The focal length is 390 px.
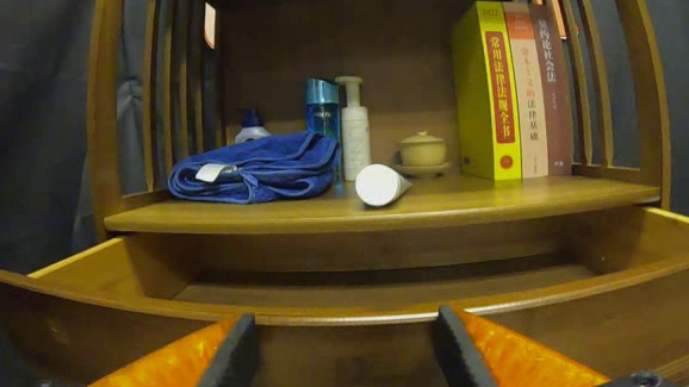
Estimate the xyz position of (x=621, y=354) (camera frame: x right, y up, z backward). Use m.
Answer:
(0.159, -0.112, -0.165)

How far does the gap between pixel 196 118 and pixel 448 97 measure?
1.400 feet

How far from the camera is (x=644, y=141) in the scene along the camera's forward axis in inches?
12.13

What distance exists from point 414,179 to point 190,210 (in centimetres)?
33.4

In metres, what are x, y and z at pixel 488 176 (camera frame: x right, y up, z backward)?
(0.201, 0.024, -0.522)

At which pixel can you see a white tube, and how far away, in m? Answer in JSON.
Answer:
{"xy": [382, 185], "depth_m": 0.349}

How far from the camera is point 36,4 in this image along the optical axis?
64.2 cm

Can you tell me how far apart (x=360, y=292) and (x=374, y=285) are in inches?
1.01

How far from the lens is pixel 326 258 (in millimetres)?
526

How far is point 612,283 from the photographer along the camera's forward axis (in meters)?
0.16

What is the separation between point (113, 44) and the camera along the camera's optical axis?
0.35 metres

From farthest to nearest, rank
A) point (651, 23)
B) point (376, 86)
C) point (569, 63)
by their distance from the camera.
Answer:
point (376, 86) > point (569, 63) > point (651, 23)

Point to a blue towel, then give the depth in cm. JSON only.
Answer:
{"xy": [258, 169], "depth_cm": 42.8}

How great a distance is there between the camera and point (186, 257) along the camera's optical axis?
0.48 m

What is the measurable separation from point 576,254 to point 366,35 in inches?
21.06

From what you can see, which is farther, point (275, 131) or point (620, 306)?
point (275, 131)

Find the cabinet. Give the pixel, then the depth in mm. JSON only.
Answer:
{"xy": [372, 114], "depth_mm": 661}

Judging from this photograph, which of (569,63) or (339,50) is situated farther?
(339,50)

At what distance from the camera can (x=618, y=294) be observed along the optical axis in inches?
6.24

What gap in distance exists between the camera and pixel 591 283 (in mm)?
165
